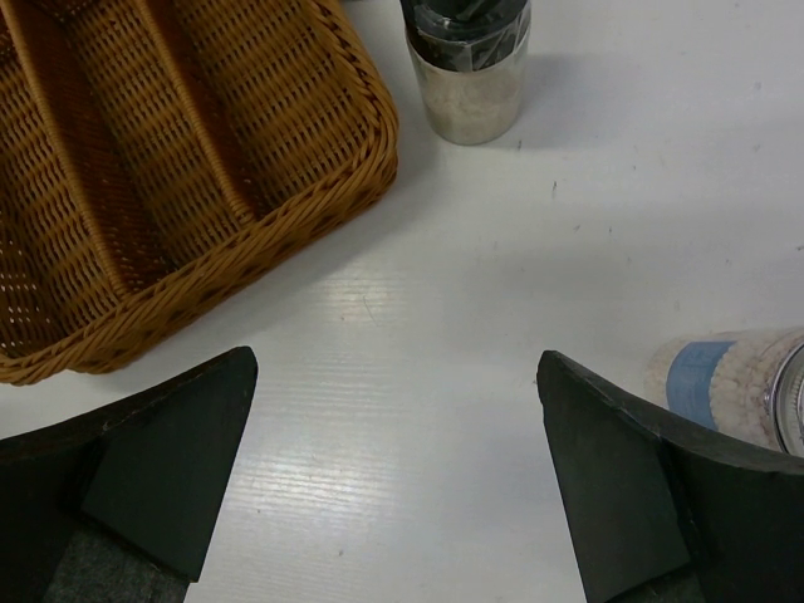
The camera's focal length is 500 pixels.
Q: Along the tool's pointing axis, how far past the tip is the wicker basket seen at (157,153)?
A: ~22.2 cm
Q: The wicker basket seen at (157,153) right of the gripper? (Y/N)
A: N
